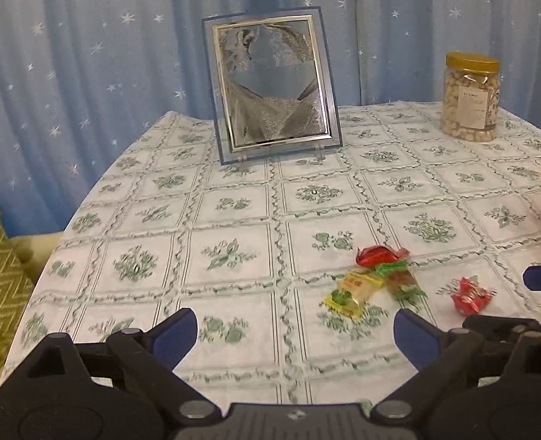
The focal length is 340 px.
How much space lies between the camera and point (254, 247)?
12.67 inches

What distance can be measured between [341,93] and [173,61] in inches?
14.32

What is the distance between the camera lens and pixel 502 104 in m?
0.75

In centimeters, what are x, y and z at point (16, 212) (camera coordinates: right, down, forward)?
(-79.5, -3.0, 83.2)

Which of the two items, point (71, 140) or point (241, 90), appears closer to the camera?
point (241, 90)

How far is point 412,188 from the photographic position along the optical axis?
14.64 inches

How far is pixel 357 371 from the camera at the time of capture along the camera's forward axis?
204 millimetres

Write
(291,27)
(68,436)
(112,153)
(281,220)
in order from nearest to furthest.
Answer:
(68,436), (281,220), (291,27), (112,153)

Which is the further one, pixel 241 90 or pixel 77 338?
pixel 241 90

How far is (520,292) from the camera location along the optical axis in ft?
0.74

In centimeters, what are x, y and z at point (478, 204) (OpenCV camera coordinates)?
(23.3, -1.9, 32.8)

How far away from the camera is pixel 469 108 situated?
0.45 metres

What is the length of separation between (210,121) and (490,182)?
20.44 inches

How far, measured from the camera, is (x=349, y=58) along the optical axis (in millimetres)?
630

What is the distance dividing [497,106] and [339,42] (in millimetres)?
336

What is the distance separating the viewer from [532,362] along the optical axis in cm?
6.6

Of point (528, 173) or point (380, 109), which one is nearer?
point (528, 173)

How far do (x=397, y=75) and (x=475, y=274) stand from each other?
0.60 m

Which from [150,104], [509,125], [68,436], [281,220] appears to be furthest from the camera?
[150,104]

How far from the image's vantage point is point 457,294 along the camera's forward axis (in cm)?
22.9

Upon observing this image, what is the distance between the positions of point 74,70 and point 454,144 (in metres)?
0.80

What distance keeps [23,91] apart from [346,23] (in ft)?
2.58

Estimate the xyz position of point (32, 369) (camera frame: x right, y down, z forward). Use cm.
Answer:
(-6.4, 3.9, 6.7)
